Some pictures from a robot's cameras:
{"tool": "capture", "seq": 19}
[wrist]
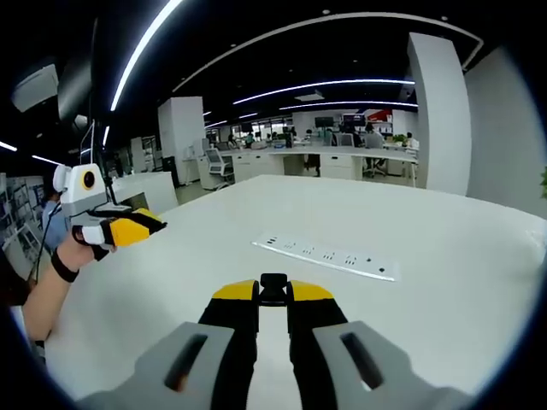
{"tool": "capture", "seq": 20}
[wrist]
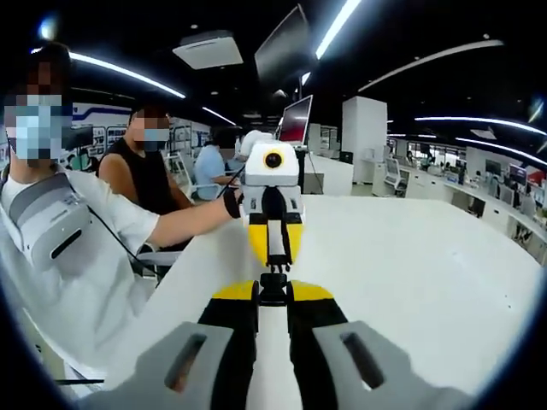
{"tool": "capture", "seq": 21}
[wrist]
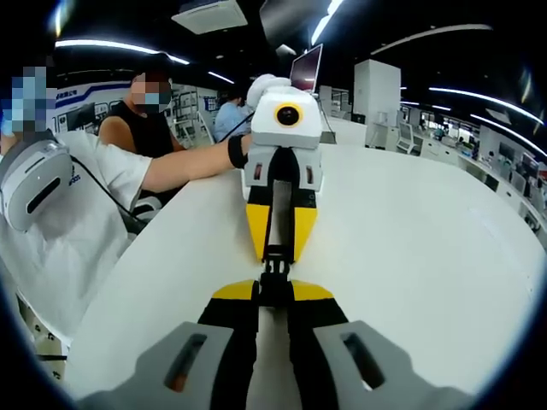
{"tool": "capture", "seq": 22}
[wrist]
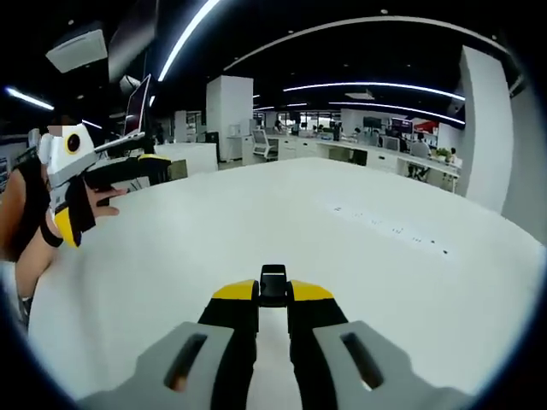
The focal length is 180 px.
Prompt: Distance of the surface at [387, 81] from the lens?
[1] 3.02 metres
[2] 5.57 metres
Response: 1

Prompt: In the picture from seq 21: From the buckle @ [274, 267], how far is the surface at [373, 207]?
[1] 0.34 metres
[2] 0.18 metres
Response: 2

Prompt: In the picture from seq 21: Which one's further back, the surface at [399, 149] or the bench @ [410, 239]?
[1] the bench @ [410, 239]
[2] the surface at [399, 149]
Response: 2

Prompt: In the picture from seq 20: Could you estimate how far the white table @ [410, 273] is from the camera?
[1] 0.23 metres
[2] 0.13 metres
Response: 1

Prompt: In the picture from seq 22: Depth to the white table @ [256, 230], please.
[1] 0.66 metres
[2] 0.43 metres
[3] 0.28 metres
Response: 3

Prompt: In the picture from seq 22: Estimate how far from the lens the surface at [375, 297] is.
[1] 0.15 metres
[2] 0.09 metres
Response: 1

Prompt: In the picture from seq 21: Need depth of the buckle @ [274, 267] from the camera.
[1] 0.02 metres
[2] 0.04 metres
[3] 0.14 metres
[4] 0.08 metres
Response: 3

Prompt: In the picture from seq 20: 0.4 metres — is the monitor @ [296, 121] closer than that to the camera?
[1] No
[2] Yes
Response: 1

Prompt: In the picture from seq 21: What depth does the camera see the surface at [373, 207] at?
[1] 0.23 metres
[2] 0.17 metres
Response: 1

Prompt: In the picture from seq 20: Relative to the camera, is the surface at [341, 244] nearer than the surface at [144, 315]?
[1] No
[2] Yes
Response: 1

